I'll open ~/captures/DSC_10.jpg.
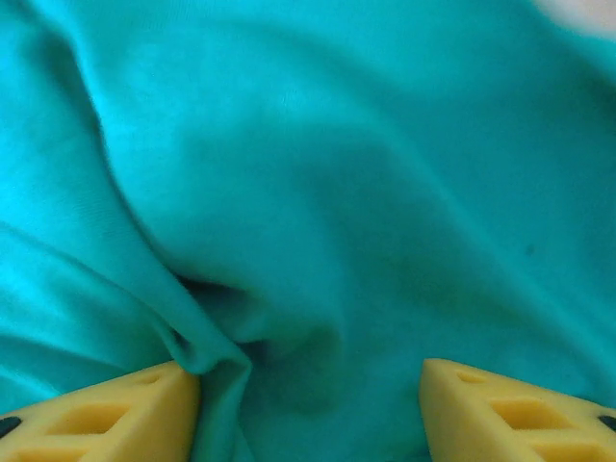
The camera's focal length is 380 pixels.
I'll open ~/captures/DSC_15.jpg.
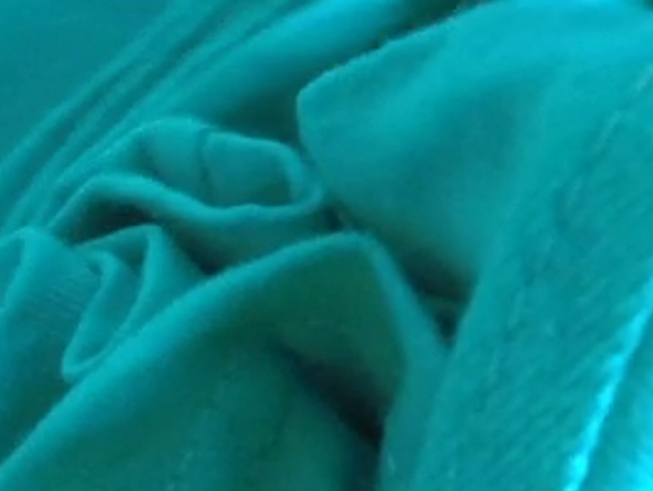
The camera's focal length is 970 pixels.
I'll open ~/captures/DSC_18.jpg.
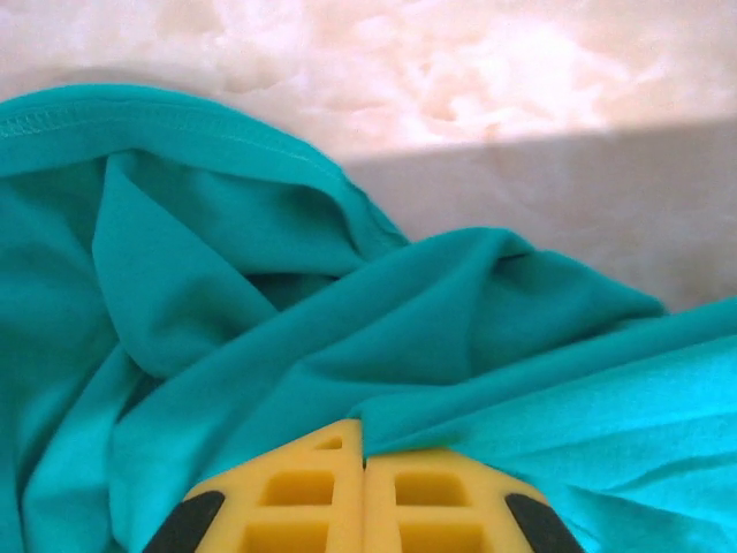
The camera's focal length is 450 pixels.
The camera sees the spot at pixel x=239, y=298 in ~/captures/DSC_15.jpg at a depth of 2.8 inches.
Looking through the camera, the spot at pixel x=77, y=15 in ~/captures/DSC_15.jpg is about 7.4 inches away.
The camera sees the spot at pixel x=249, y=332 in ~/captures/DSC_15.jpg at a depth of 2.9 inches.
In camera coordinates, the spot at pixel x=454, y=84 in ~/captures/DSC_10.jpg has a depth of 3.7 inches.
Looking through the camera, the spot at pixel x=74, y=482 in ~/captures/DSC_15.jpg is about 2.9 inches away.
